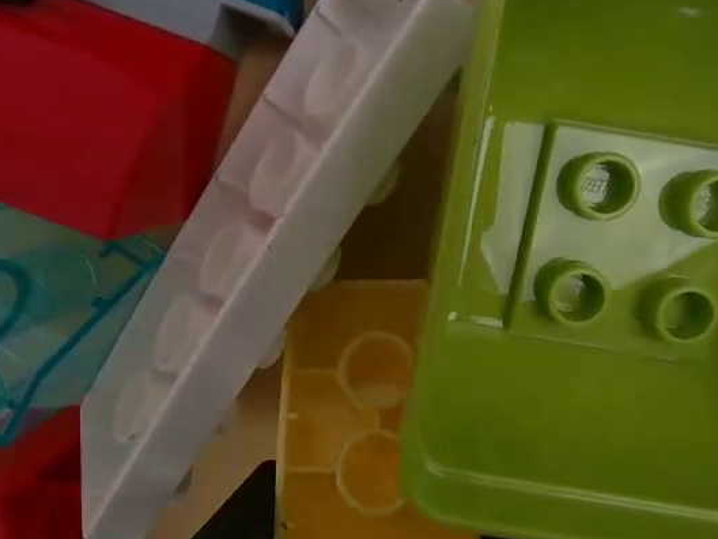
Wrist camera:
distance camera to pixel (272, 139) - 0.077 metres.
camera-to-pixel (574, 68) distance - 0.066 metres.
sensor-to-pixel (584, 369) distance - 0.075 metres.
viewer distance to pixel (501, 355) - 0.075 metres.
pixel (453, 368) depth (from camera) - 0.073 metres.
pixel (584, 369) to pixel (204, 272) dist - 0.058 metres.
